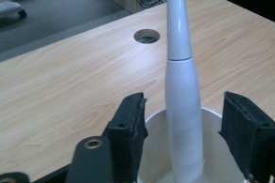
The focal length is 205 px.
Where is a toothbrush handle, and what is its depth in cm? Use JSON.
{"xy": [182, 126], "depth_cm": 13.0}
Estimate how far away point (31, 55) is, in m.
0.34
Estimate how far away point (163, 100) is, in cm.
28.5
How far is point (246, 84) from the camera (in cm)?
30.9
